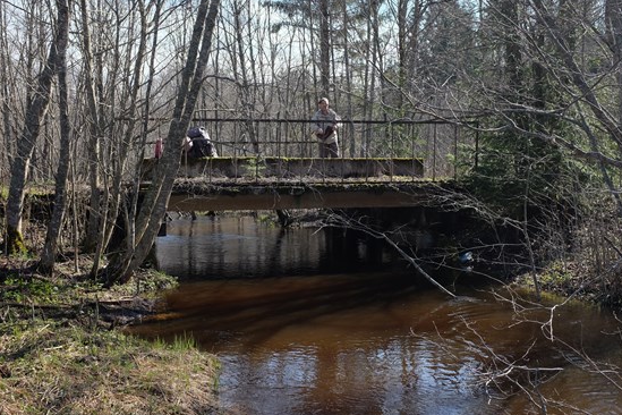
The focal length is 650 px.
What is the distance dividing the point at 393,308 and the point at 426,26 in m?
5.82

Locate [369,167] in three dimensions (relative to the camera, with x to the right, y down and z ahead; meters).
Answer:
(1.49, -1.02, 16.40)

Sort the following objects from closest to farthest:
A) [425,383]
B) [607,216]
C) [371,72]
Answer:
[425,383]
[607,216]
[371,72]

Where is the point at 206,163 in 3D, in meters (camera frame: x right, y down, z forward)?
(-2.36, -0.99, 14.58)

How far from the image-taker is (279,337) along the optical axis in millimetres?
10245

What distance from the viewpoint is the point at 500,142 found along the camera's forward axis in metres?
14.4

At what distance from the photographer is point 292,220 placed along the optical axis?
24.9 m

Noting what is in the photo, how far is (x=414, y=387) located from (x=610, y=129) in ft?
14.2

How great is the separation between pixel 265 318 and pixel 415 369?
3.47m

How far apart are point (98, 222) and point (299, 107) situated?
19.2 meters

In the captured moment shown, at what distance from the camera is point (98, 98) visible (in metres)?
11.2

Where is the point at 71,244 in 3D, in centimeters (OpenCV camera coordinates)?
(-497, 77, 1340)

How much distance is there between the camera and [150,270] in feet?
45.9

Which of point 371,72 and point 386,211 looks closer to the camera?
point 386,211

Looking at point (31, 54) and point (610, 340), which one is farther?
point (31, 54)

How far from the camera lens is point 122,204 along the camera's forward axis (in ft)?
42.2

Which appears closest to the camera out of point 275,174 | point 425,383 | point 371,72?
point 425,383

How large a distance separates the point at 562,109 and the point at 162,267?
1292cm

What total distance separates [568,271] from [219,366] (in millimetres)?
8134

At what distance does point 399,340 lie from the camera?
10088mm

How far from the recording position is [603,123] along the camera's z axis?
5.09 meters

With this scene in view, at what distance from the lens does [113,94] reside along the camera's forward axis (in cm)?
1101

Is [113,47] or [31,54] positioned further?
[31,54]
